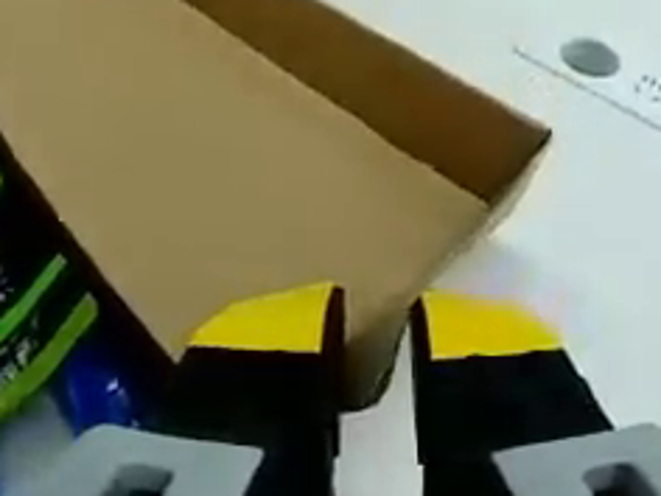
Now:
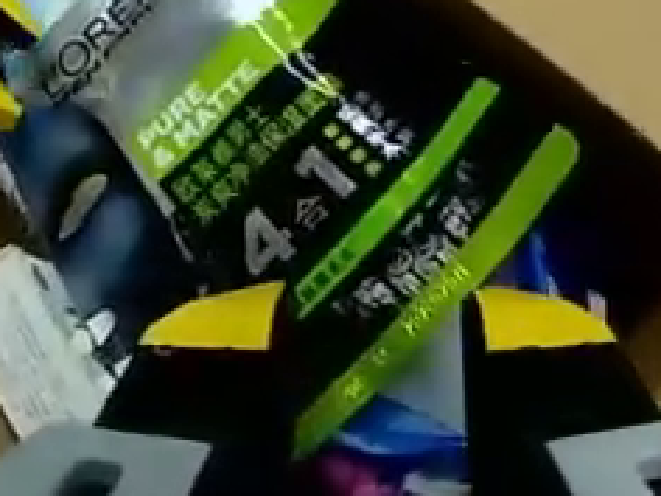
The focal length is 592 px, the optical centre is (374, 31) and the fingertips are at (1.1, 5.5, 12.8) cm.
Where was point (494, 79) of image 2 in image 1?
[65, 256]
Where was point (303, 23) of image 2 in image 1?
out of view
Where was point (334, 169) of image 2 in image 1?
out of view
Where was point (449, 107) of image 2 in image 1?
[37, 273]
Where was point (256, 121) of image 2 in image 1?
out of view
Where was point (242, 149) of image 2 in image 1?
out of view
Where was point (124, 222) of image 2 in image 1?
out of view
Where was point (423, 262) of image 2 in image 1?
out of view
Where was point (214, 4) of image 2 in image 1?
out of view
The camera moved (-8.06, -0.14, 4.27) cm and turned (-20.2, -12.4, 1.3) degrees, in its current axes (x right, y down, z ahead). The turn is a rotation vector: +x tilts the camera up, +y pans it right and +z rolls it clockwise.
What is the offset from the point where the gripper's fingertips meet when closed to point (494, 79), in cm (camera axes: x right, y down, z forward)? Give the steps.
Match in image 1: (65, 256)
Lens distortion: too large to triangulate
Estimated depth: about 13.4 cm
Right of the camera = (x - centre x) * depth / focal length = (494 - 374) * 13.4 / 592 = 2.7 cm
Down from the camera = (y - centre y) * depth / focal length = (79 - 31) * 13.4 / 592 = 1.1 cm
Offset = (right, down, depth) - fingertips = (2.7, 1.1, 13.4) - (1.1, 5.5, 12.8) = (1.6, -4.4, 0.6) cm
If I closed now, would that point be between the fingertips? no
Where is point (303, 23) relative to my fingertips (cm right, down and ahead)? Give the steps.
Match in image 1: out of view, so can't triangulate
Estimated depth: about 16.1 cm
Right of the camera = (x - centre x) * depth / focal length = (303 - 374) * 16.1 / 592 = -1.9 cm
Down from the camera = (y - centre y) * depth / focal length = (23 - 31) * 16.1 / 592 = -0.2 cm
Offset = (right, down, depth) - fingertips = (-1.9, -0.2, 16.1) - (1.1, 5.5, 12.8) = (-3.0, -5.7, 3.3) cm
If I closed now, would that point be between the fingertips? no
